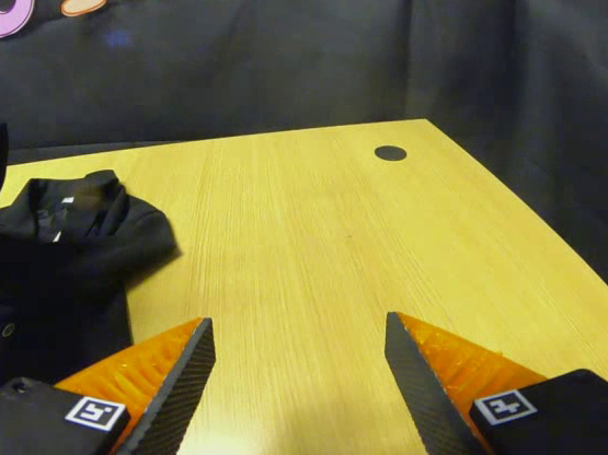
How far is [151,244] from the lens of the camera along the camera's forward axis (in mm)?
398

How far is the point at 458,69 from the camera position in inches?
27.72

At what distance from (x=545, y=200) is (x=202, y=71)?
3.041 feet

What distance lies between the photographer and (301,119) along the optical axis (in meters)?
0.776

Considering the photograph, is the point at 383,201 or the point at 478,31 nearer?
the point at 383,201

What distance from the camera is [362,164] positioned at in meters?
0.578

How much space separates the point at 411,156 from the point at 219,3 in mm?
529

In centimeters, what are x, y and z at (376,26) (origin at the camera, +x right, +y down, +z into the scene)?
(15.7, -47.3, 63.9)

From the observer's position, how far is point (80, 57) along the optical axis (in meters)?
0.638

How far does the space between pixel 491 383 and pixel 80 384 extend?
0.126m

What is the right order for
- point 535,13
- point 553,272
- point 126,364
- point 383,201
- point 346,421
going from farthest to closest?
1. point 535,13
2. point 383,201
3. point 553,272
4. point 346,421
5. point 126,364

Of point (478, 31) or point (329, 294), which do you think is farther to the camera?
point (478, 31)

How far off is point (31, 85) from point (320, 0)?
0.746 meters

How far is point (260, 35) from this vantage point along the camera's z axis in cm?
65.2

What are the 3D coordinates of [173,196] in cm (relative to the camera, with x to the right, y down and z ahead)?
(-19.6, -5.2, 52.0)

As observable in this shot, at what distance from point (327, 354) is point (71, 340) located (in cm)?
25.5

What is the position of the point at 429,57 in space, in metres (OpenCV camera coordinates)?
(0.284, -0.421, 0.684)

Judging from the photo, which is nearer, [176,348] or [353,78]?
[176,348]

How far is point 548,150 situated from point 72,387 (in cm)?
99.3

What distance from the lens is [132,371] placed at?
101 mm

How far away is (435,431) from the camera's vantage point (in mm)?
88

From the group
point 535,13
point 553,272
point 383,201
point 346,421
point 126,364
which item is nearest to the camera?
point 126,364

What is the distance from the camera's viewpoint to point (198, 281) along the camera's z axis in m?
0.375
